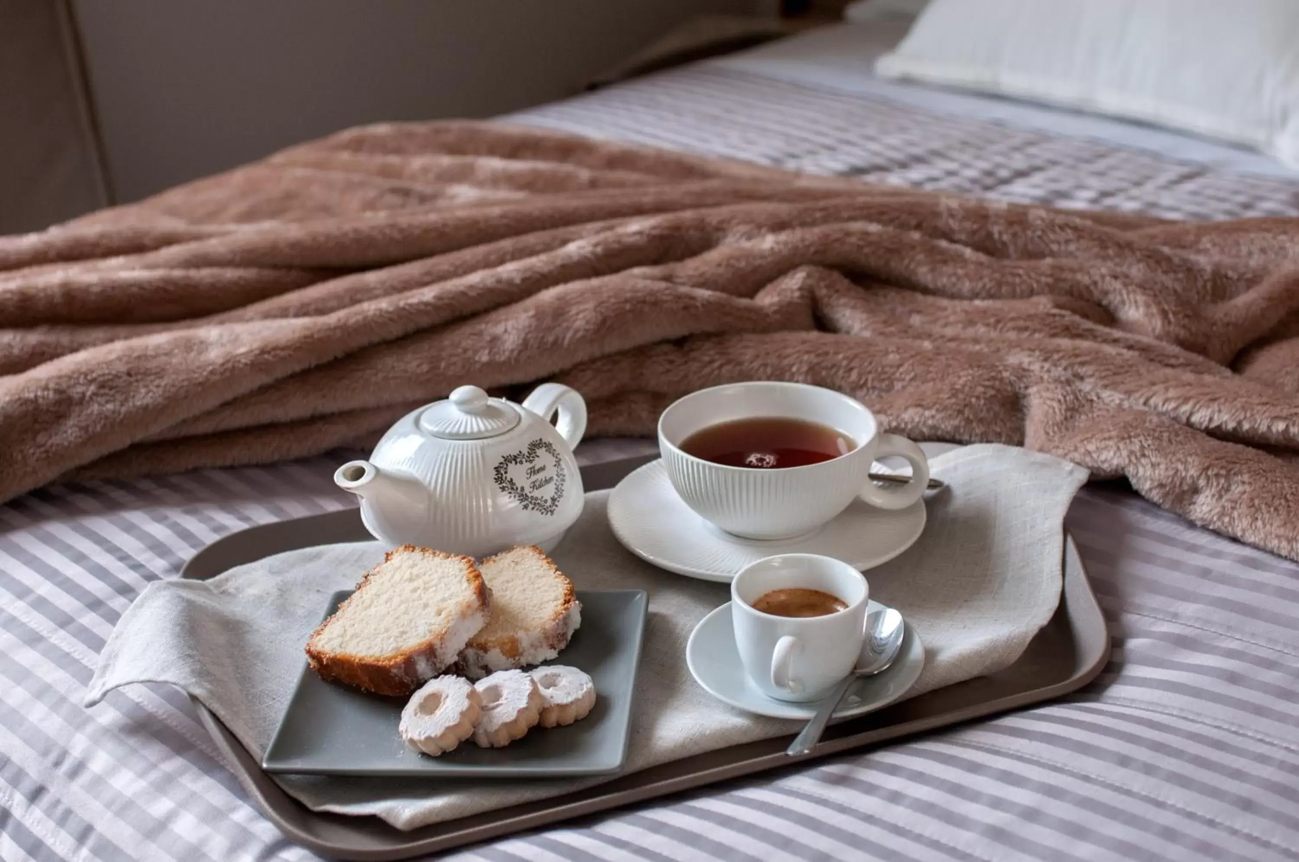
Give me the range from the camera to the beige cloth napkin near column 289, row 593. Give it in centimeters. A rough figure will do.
Approx. 98cm.
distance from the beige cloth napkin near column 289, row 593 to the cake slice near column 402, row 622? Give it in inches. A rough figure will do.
Approx. 4in.
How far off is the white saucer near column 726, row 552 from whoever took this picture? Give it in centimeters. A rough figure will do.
Approx. 99cm.
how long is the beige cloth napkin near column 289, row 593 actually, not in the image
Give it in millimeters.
Approx. 492mm.
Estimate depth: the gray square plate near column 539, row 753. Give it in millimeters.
Approx. 846mm.
